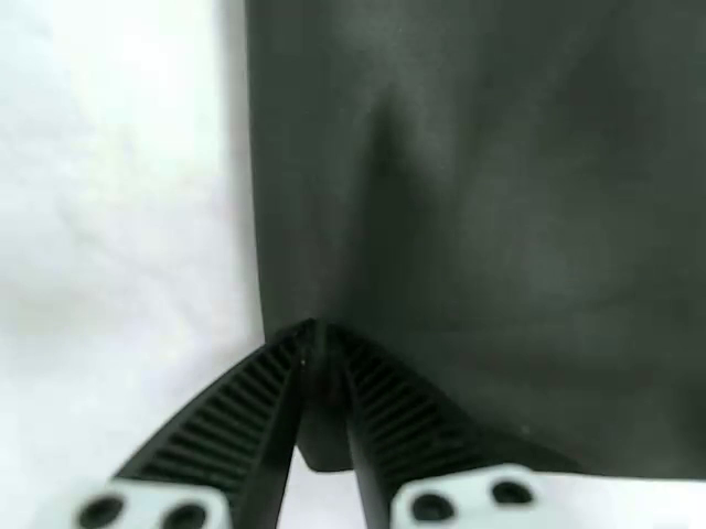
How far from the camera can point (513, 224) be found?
125 mm

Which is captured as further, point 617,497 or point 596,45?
point 617,497

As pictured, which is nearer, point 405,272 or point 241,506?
point 241,506

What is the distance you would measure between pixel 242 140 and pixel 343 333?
0.052m

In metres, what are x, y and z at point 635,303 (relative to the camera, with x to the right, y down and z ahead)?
(0.075, 0.010, 0.132)

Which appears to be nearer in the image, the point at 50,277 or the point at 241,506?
the point at 241,506

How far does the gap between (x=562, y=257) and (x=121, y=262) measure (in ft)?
0.363

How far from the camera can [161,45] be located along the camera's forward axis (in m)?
0.109

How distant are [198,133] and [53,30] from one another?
36 mm

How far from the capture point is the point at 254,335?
13.1 centimetres

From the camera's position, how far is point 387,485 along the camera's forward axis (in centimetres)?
7.8

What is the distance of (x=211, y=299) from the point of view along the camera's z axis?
12.7 cm

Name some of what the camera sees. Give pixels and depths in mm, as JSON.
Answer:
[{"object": "dark shirt", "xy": [485, 220], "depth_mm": 125}]

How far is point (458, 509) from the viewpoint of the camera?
7.1cm

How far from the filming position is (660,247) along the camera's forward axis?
5.05 inches

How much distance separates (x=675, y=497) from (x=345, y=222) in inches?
5.22

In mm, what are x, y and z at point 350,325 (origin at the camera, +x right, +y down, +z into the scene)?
(-1, 16, 130)

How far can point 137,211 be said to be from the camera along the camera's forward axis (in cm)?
12.0
